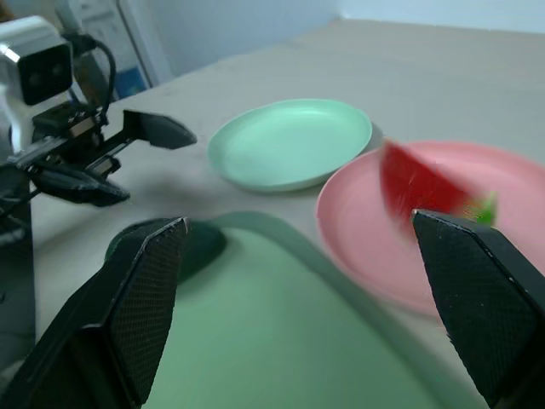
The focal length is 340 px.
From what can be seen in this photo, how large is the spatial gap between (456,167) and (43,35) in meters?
0.350

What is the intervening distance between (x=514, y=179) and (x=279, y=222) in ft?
0.675

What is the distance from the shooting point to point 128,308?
63mm

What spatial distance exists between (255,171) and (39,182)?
204mm

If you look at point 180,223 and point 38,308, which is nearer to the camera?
point 180,223

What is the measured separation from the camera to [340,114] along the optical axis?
1.418ft

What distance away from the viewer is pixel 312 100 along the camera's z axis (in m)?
0.454

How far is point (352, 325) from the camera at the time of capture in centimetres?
22.1

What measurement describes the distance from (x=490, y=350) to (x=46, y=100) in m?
0.299

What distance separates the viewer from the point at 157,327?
7.6 centimetres

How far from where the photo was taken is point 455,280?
0.080m

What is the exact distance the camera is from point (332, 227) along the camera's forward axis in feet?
0.893

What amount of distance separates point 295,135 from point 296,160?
0.061 meters

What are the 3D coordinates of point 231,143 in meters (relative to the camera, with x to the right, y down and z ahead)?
(-0.047, -0.078, 0.436)

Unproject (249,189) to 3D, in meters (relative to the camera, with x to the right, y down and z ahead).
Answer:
(-0.019, -0.015, 0.347)

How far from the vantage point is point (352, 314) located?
8.92 inches

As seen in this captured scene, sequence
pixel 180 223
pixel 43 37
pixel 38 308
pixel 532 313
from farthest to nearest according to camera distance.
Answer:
1. pixel 38 308
2. pixel 43 37
3. pixel 180 223
4. pixel 532 313

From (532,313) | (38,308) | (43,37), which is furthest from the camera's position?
(38,308)

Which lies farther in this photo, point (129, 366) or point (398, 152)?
point (398, 152)

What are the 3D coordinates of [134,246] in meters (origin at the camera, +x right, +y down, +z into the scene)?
(-0.029, 0.009, 0.074)

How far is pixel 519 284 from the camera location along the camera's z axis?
0.200 ft

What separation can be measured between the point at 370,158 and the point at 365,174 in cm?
1.6

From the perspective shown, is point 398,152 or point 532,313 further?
point 398,152
